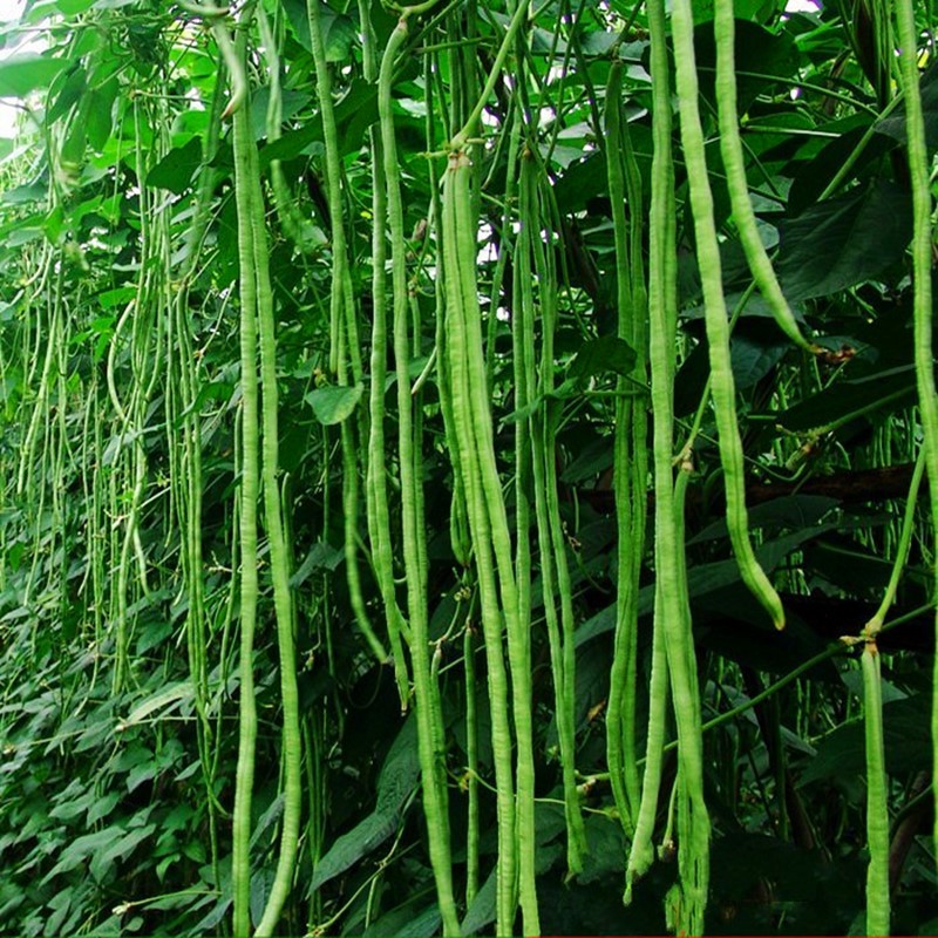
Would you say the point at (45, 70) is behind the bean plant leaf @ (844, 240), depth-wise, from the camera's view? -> Yes
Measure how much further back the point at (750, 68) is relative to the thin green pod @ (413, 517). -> 23.1 cm
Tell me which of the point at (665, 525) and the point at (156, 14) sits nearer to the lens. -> The point at (665, 525)
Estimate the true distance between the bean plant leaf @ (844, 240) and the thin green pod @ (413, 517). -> 28.7 cm
